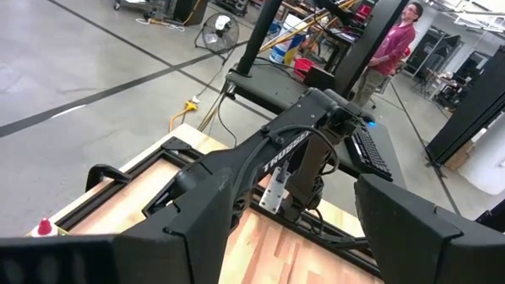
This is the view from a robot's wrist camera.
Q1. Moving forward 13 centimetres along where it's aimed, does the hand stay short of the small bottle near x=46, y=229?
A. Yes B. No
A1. A. Yes

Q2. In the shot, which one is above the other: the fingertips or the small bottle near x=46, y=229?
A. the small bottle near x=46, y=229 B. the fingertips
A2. B. the fingertips

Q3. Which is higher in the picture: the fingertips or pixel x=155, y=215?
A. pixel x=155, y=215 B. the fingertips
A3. B. the fingertips

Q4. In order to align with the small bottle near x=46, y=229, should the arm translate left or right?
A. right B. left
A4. B. left

